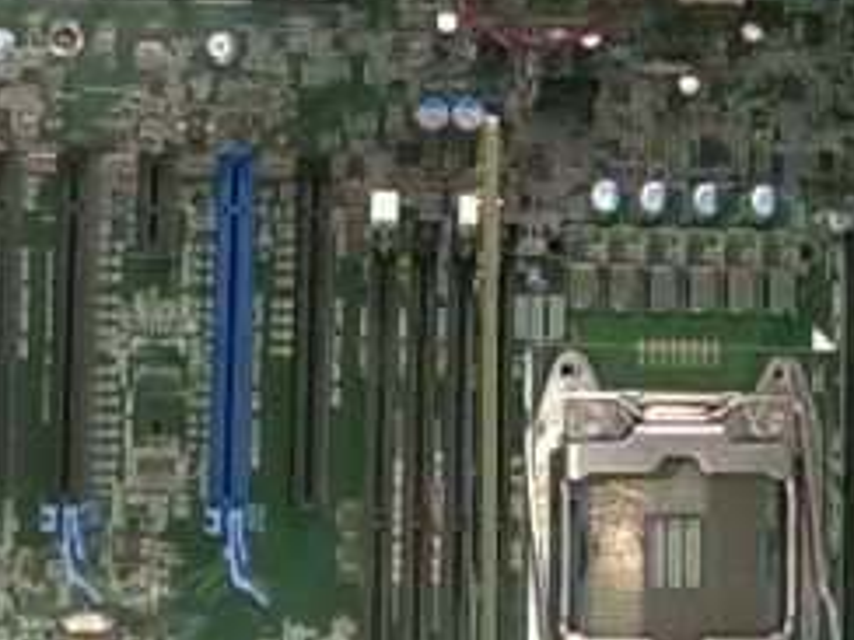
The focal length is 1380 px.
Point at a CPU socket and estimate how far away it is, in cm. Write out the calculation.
Pixel: (680, 596)
Edges: (530, 552), (820, 552)
Span in pixels = 820 - 530 = 290 px
True span ≈ 7.6 cm
Depth = focal length · true span / span in pixels = 1380 · 7.6 / 290 = 36.2 cm
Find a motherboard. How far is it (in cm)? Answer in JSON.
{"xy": [446, 253], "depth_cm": 35.9}
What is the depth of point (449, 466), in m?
0.357
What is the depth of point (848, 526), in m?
0.358
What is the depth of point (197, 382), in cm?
35.8
